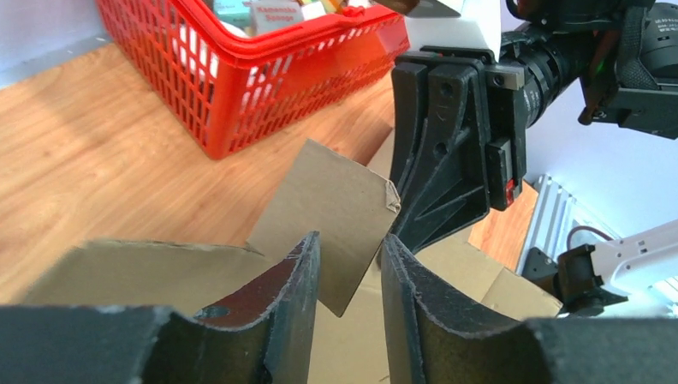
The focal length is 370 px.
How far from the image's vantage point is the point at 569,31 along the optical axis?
216 mm

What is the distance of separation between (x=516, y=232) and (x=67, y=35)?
763mm

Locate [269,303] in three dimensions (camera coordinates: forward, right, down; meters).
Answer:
(0.081, -0.015, 0.024)

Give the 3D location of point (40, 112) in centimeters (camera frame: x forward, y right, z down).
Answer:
(44.9, -35.3, -9.4)

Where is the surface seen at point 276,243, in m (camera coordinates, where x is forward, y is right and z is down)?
(0.173, -0.029, 0.024)

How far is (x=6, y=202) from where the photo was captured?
1.287 ft

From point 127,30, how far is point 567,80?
474 millimetres

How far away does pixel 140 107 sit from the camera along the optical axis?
50.2 cm

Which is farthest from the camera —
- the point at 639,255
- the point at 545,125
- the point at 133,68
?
the point at 545,125

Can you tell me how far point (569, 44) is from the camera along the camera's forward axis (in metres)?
0.23

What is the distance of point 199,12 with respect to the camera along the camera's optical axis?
0.29 meters

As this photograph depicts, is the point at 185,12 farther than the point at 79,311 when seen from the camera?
Yes

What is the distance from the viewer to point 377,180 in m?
0.16

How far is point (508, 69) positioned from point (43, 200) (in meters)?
0.47

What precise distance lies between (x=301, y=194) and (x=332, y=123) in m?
0.47

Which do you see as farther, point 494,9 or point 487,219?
point 487,219

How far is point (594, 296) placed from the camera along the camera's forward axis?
486 mm

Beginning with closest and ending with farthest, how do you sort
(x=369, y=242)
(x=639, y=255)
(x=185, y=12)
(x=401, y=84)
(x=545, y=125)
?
(x=369, y=242) < (x=401, y=84) < (x=185, y=12) < (x=639, y=255) < (x=545, y=125)

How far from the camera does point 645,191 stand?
698 millimetres

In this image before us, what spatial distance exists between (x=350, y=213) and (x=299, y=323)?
0.243ft

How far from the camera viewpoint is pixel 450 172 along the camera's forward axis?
21.9 centimetres

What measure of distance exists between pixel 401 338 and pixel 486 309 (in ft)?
0.07

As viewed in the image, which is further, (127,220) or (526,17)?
(127,220)
